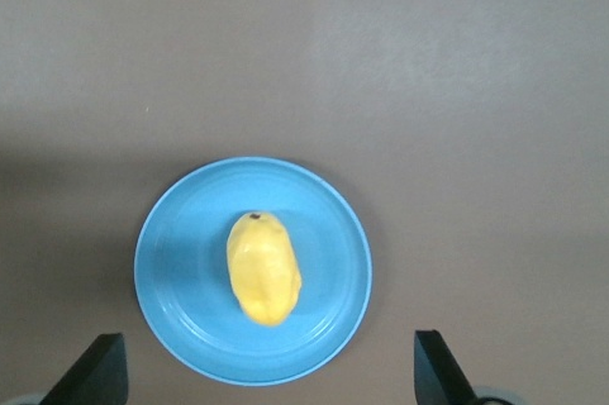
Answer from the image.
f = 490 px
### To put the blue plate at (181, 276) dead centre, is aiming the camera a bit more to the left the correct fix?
Yes.

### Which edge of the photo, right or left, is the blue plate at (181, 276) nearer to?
Left.

